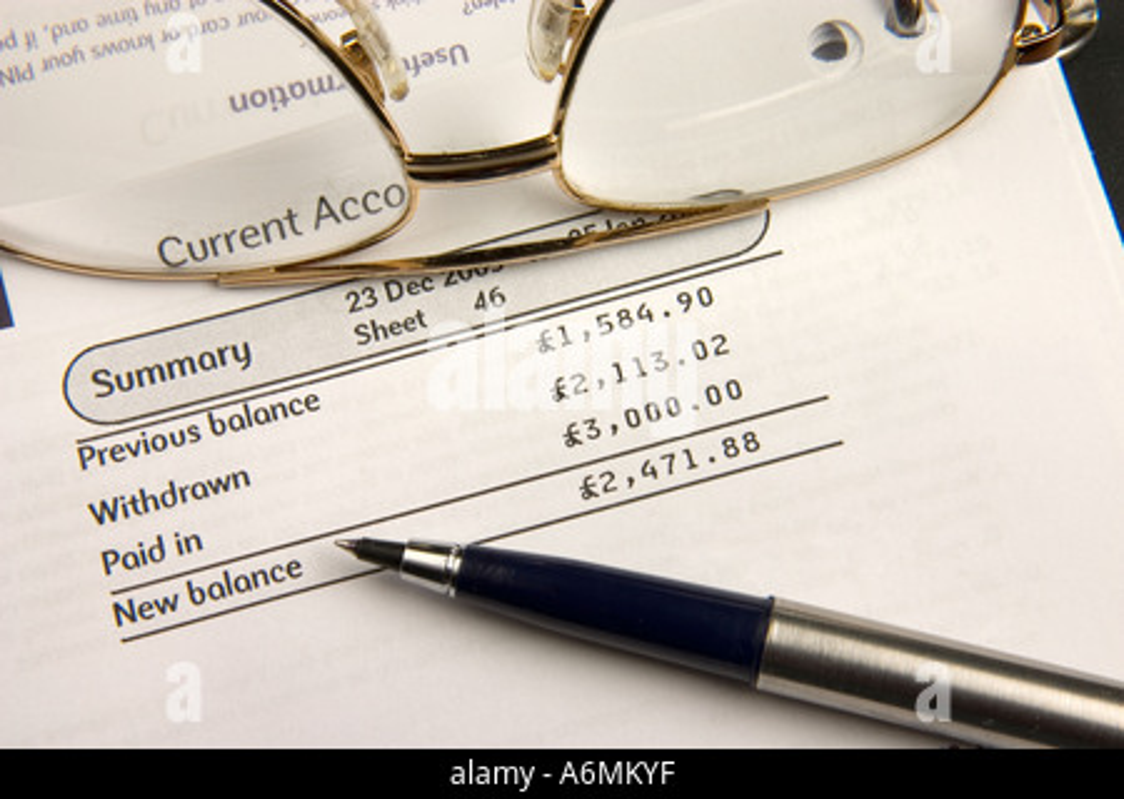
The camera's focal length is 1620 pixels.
The nose bridge of glasses @ x=483, y=163 length? Round it.
=> 2 centimetres
The blue pen grip — how long is it?
(A) 2 centimetres (B) 4 centimetres
=> (B) 4 centimetres
How wide does the blue pen grip measure? Round it.
=> 1 centimetre
Depth estimate for the pen tip, please.
(A) 20 centimetres (B) 84 centimetres (C) 41 centimetres
=> (A) 20 centimetres
